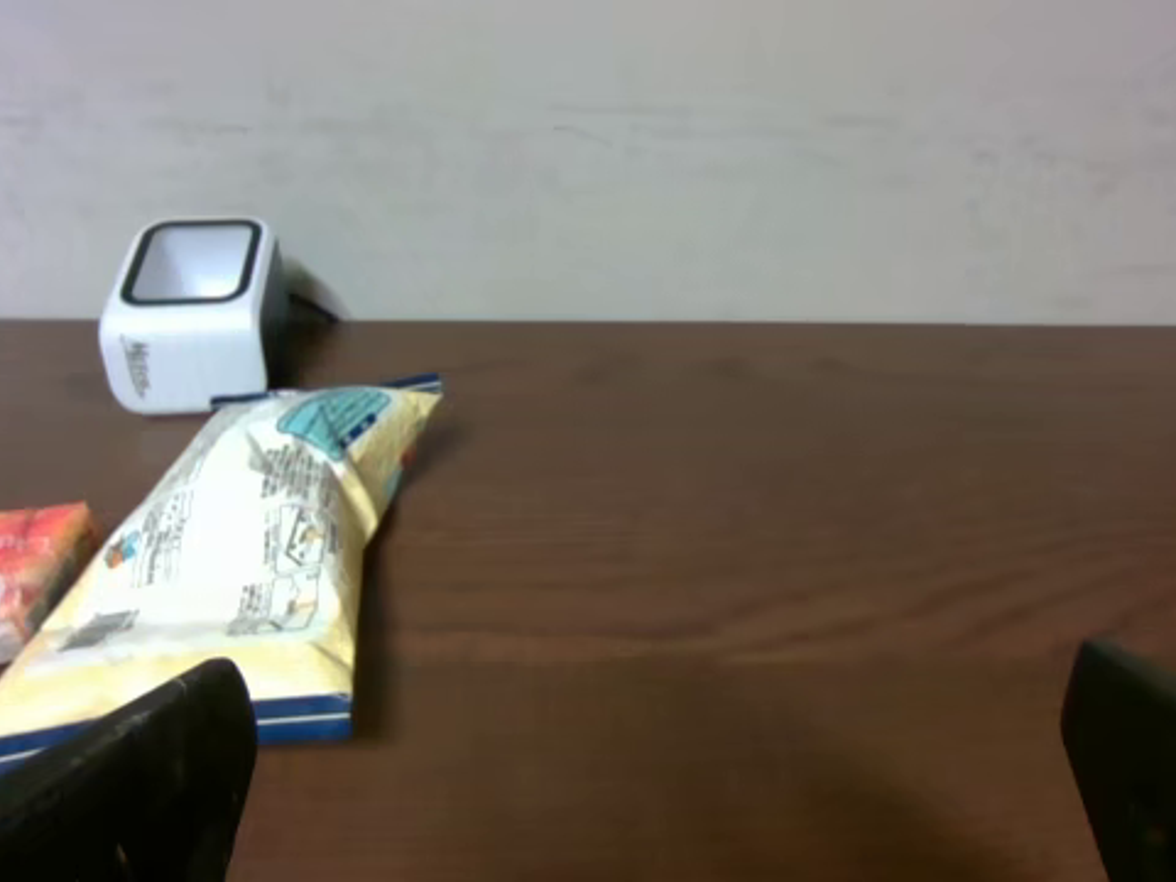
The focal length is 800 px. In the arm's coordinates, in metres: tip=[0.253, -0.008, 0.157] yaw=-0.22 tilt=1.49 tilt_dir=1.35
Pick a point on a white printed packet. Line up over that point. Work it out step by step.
White printed packet: pixel (224, 574)
Spot straight below the gripper: below the image
Offset right in the image ≈ -0.160 m
Offset up in the image ≈ 0.173 m
Image right, in the arm's axes = (cos(yaw), sin(yaw)) = (cos(-0.22), sin(-0.22)) = (0.976, -0.218)
Image up, in the arm's axes = (-sin(yaw), cos(yaw)) = (0.218, 0.976)
Move = offset right × image right + offset up × image up = -0.160 × (0.976, -0.218) + 0.173 × (0.218, 0.976) = (-0.118, 0.204) m
Goal = tip + move = (0.253, -0.008) + (-0.118, 0.204) = (0.135, 0.196) m
Distance to move = √((-0.118)² + 0.204²) = 0.236 m
Lined up before the move (within 0.02 m)? 0.236 ≥ 0.02, so no
